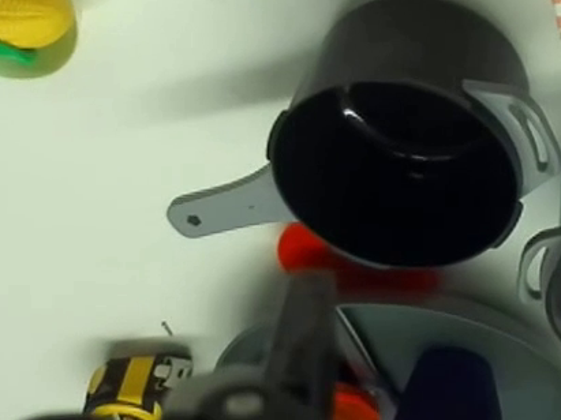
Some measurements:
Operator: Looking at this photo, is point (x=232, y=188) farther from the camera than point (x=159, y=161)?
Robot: no
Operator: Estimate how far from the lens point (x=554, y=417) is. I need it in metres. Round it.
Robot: 0.64 m
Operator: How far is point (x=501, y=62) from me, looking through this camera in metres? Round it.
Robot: 0.44 m
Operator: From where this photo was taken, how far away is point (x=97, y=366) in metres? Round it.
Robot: 0.75 m
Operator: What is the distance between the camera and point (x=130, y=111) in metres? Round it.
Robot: 0.57 m
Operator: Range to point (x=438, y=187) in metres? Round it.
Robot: 0.50 m
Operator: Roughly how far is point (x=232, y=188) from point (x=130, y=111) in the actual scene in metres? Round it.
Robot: 0.11 m
